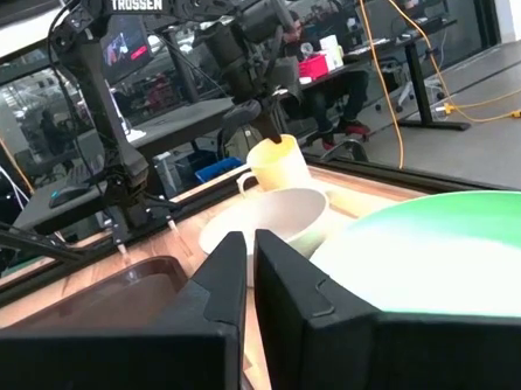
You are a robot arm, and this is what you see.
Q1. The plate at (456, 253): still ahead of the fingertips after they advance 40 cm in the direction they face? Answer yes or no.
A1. No.

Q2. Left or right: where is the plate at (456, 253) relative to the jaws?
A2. right

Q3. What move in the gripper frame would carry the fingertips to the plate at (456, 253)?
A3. 23.8 cm right, then 14.9 cm down, then 23.7 cm forward.

